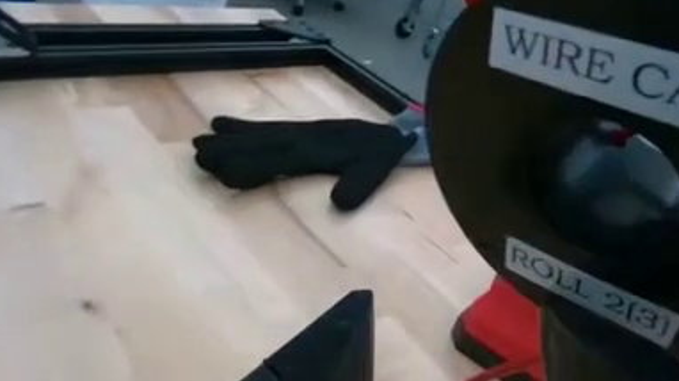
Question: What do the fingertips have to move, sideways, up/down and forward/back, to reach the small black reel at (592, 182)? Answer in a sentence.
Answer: The small black reel at (592, 182) is 1.9 centimeters right, 2.9 centimeters up and 0.7 centimeters back.

